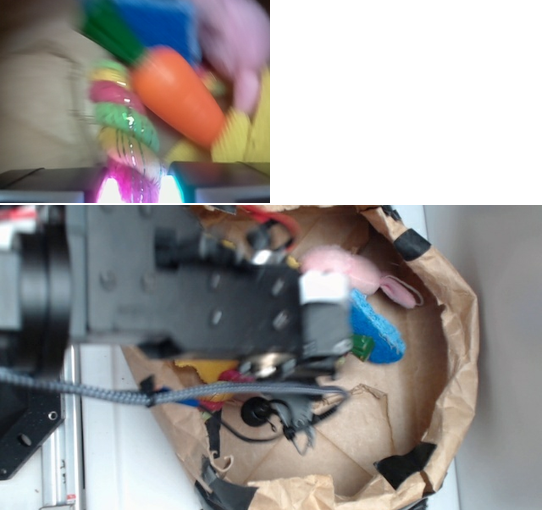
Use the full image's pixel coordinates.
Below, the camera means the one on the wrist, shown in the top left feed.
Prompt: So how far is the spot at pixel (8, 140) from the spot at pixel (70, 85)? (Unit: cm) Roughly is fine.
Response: 5

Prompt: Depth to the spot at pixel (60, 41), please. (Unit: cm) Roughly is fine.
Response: 12

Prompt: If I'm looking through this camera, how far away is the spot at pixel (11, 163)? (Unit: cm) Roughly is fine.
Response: 11

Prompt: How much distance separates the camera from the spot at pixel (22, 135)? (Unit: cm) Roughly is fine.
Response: 11

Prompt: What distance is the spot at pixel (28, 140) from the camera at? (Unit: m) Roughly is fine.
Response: 0.11

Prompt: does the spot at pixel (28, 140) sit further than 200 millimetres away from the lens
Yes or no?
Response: No

